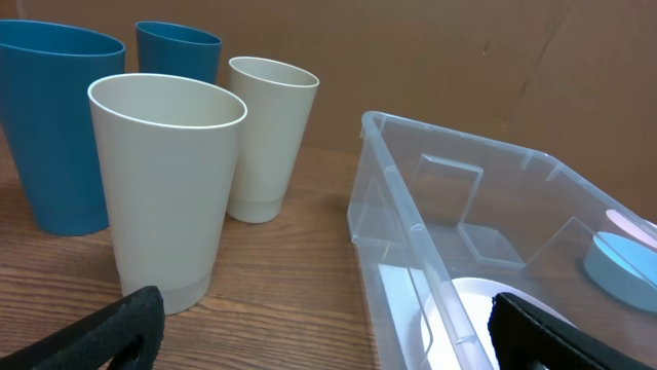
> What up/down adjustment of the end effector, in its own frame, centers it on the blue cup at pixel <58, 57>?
up by 5.3 centimeters
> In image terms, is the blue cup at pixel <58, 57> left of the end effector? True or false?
true
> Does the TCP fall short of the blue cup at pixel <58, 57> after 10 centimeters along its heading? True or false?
true
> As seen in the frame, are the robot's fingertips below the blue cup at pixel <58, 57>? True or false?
true
